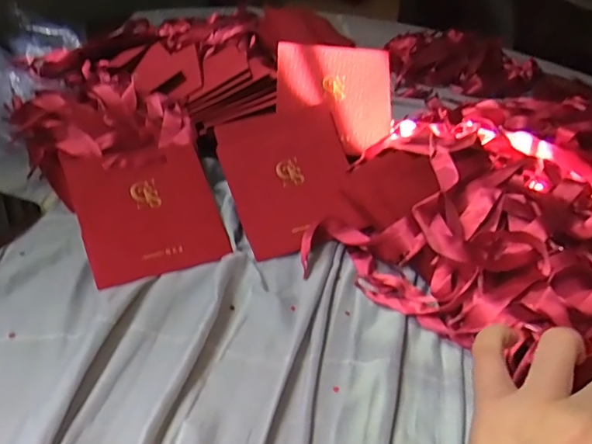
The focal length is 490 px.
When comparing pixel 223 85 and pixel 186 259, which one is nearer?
pixel 186 259

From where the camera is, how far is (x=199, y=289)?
451 millimetres

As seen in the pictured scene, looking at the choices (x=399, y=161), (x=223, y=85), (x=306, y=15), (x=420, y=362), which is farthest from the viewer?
(x=306, y=15)

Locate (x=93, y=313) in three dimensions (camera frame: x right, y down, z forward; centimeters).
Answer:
(-17.8, 8.0, 42.1)

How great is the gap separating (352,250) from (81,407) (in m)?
0.308

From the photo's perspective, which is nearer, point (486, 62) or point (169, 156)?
point (169, 156)

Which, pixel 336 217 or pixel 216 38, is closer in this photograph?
pixel 336 217

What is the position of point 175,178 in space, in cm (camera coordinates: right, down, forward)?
(-12.9, -4.7, 52.0)

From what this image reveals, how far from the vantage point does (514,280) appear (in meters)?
0.451

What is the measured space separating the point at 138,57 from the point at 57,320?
0.473 metres

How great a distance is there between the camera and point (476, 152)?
0.532m

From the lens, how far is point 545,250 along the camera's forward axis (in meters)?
0.464

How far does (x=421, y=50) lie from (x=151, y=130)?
65.8 centimetres

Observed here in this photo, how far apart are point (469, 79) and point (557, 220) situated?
529 mm

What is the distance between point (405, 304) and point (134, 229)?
0.894 ft

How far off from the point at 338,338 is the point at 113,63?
0.551 meters

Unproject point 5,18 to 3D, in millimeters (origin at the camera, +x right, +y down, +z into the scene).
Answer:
(-515, -361, 839)

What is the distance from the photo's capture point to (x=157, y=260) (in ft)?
1.561

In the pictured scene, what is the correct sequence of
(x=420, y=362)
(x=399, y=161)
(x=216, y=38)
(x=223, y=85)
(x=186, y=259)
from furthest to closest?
1. (x=216, y=38)
2. (x=223, y=85)
3. (x=399, y=161)
4. (x=186, y=259)
5. (x=420, y=362)

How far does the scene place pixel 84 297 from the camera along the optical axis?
435mm

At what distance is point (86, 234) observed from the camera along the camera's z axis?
0.466 m

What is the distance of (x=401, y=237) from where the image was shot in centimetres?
49.9

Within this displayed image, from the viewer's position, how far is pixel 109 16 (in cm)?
115.0
